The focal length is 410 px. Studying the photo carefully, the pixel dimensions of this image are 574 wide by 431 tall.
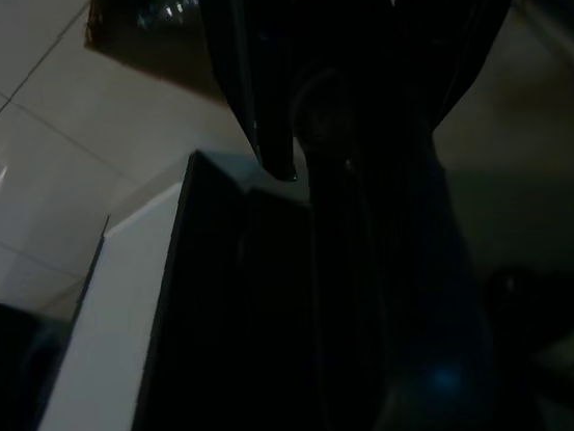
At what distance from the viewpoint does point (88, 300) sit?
3.116 feet

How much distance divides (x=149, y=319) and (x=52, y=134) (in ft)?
1.599

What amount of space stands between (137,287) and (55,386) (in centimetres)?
27.7

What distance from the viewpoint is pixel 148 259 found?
2.826 feet

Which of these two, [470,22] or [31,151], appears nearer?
[470,22]

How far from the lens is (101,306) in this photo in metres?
0.893

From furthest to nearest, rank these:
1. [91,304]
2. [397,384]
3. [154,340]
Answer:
1. [91,304]
2. [154,340]
3. [397,384]

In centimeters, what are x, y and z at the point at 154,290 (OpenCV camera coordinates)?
(-25.4, 14.3, 78.8)

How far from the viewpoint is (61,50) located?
31.19 inches

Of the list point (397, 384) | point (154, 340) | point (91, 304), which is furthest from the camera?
point (91, 304)

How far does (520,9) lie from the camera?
76.6 centimetres

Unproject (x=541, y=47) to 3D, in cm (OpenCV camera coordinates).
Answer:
(50.6, -33.5, 81.1)

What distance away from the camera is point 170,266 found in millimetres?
791

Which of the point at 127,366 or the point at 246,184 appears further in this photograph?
the point at 246,184

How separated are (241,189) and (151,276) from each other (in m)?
0.355

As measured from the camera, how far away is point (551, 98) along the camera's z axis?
88.9 cm

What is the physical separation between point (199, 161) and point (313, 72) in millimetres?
926

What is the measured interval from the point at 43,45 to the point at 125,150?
0.259m

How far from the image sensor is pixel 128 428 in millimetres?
633

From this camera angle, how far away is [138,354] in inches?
28.22

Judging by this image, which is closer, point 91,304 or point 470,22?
point 470,22

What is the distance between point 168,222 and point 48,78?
369mm

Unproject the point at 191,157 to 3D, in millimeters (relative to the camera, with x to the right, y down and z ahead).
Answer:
(-222, -136, 967)
